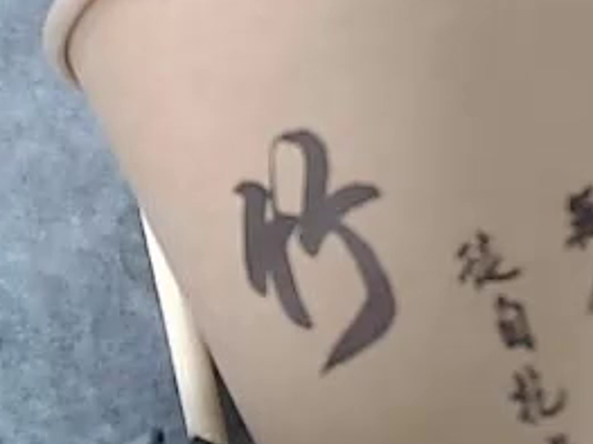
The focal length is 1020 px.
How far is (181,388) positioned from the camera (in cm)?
15.0

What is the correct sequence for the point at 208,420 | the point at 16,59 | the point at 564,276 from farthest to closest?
1. the point at 16,59
2. the point at 208,420
3. the point at 564,276

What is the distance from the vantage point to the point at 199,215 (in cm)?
10.5

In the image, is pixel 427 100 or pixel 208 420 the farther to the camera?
pixel 208 420

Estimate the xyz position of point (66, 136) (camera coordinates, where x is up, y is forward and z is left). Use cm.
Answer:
(1.4, 16.5, 3.7)

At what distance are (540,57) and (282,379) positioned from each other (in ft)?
0.130

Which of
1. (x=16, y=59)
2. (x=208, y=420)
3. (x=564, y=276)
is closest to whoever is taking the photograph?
(x=564, y=276)

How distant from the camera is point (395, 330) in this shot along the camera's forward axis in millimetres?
93

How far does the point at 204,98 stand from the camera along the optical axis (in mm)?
100

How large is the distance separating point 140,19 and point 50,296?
67 millimetres

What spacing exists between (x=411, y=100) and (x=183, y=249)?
3.1 cm

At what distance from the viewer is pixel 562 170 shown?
0.092 metres

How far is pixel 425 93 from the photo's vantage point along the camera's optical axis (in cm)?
9.2

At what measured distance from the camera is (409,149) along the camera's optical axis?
0.305ft

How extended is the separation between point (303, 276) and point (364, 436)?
0.054 feet

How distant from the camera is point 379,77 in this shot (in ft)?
0.304

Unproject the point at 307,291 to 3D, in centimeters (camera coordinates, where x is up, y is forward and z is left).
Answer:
(-0.7, 9.7, -0.1)

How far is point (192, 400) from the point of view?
0.485 feet

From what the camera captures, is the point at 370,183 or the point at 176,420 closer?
the point at 370,183

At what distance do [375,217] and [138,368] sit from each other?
0.236 feet

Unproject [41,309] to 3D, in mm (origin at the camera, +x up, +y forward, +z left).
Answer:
(-14, 156, 40)

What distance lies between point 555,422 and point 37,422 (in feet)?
0.282

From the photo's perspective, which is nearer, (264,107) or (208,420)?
(264,107)
